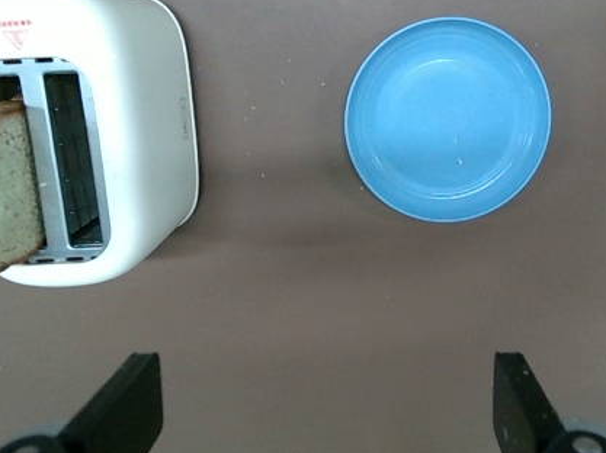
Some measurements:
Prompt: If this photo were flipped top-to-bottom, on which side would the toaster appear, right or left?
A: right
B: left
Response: B: left

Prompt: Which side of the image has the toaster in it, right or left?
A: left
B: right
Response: A: left

